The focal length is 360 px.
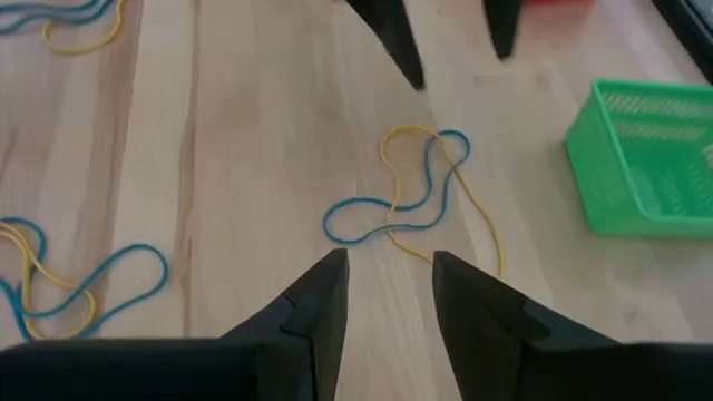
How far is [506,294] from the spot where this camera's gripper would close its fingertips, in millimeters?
38

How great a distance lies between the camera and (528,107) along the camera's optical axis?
319mm

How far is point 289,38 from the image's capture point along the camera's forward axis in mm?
318

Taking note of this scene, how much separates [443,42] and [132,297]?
32.5 centimetres

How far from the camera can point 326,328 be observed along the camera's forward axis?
0.07 m

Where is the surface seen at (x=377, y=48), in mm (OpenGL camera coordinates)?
(17, 139, -326)

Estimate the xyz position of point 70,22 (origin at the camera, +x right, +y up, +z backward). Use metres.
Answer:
(-0.238, 0.148, -0.295)

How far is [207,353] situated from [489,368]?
0.06 metres

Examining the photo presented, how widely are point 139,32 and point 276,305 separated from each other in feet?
1.07

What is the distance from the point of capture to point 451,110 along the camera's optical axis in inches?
12.05

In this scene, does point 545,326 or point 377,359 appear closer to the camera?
point 545,326

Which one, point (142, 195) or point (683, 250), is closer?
point (142, 195)

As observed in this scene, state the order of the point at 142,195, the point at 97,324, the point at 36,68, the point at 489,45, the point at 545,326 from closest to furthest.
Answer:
the point at 545,326 → the point at 97,324 → the point at 142,195 → the point at 36,68 → the point at 489,45

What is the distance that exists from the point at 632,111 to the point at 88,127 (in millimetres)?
411

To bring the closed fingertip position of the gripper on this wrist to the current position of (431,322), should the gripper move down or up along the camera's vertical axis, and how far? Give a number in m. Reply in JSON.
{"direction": "down", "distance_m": 0.058}

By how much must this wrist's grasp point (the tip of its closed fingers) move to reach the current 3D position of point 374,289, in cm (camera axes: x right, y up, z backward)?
(0.0, -3.8, -12.4)

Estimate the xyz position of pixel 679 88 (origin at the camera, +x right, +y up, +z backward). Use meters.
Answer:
(0.239, 0.085, -0.266)

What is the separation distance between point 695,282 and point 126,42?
1.576 feet

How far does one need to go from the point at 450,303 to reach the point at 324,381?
3.6cm

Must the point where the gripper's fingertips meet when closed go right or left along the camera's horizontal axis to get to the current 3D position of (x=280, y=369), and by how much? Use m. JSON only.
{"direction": "left", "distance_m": 0.020}

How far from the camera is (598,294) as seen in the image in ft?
0.82

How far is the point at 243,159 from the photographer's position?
10.26 inches

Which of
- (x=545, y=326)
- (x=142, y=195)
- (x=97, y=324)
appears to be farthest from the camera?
(x=142, y=195)

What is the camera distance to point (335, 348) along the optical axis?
0.09 m

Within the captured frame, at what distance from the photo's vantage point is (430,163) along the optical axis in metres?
0.28

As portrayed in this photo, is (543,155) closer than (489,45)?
Yes

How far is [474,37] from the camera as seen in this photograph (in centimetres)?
35.0
